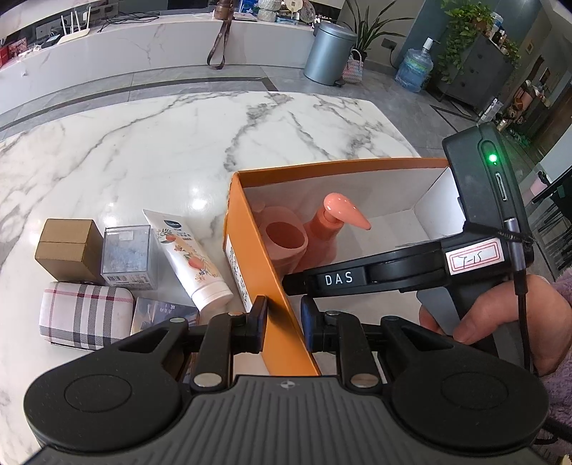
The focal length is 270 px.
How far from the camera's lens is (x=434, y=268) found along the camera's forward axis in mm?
117

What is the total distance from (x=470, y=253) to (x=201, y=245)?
229 millimetres

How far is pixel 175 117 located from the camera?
0.372 meters

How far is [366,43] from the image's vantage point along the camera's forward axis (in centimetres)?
152.6

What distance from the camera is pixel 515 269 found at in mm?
92

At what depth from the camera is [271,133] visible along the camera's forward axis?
1.318ft

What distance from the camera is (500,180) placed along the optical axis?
9.9 cm

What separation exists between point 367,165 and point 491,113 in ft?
12.765

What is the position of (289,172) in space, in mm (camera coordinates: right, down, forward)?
(2, -50, 198)

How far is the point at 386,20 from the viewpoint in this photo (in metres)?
1.359

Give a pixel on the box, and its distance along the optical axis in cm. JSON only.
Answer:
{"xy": [250, 229], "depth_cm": 16.1}

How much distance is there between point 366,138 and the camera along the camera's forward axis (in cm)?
47.0

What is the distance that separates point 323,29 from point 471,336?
1706 mm

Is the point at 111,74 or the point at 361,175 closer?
the point at 361,175

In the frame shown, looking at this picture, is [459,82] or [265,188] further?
[459,82]

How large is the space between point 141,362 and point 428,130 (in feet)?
6.581

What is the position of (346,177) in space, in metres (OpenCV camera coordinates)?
(0.054, -0.056, 0.236)

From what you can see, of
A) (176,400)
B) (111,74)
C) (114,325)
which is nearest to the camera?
(176,400)
